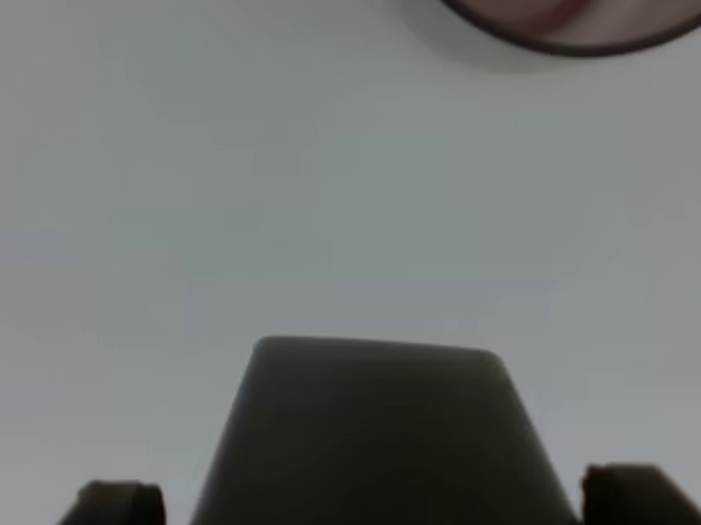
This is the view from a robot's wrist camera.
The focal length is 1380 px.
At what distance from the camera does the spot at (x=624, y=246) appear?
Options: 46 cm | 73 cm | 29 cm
29 cm
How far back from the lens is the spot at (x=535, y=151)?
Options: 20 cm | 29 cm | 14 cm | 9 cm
29 cm
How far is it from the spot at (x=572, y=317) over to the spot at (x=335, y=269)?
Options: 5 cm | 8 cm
5 cm
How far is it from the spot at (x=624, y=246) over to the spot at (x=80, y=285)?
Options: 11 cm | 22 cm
11 cm
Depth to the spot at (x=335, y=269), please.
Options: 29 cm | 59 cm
29 cm
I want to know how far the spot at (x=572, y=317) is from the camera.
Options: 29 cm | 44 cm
29 cm
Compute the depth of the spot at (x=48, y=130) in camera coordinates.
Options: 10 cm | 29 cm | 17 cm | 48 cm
29 cm
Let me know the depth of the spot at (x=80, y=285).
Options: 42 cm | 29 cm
29 cm
